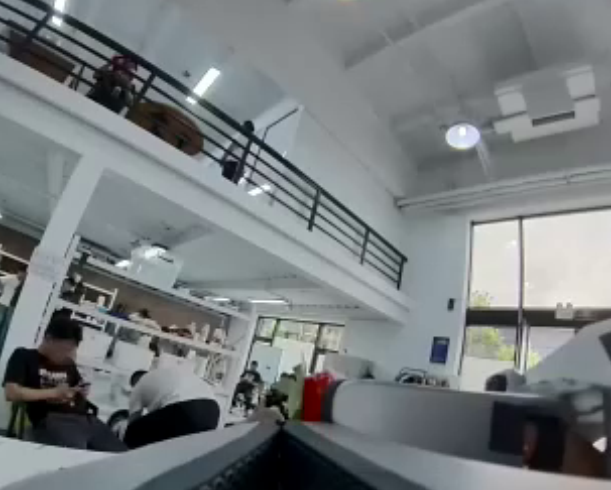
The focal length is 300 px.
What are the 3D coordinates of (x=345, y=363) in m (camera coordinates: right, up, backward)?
(0.749, -2.145, -5.226)

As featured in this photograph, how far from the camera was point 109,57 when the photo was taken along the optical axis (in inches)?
101.83

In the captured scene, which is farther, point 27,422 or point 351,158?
point 351,158

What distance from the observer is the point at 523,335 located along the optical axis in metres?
3.96

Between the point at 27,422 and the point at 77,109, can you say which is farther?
the point at 77,109

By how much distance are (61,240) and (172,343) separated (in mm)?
1464

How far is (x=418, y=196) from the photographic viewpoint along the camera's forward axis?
218.79 inches

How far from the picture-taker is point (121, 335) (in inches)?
98.13

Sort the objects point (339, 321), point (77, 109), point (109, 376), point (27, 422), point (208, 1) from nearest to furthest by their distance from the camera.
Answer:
point (27, 422)
point (77, 109)
point (109, 376)
point (208, 1)
point (339, 321)

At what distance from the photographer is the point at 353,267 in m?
4.24

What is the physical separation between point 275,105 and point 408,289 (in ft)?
12.69

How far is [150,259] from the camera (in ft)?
8.56

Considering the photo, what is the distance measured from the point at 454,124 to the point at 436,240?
2091 mm

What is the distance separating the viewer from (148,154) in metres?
2.47

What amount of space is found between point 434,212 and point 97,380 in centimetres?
585.5

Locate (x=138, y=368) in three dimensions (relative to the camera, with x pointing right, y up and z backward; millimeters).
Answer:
(-1527, -1107, -2398)

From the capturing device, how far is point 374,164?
5164 mm

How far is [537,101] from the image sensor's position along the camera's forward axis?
3652 millimetres

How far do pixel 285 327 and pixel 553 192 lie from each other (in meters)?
5.64

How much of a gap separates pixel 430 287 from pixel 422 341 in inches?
37.87

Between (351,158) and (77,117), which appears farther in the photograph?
(351,158)

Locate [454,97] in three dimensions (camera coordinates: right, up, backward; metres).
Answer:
(2.346, 2.344, -4.399)

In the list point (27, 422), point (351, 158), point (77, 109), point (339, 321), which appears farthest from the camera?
point (339, 321)
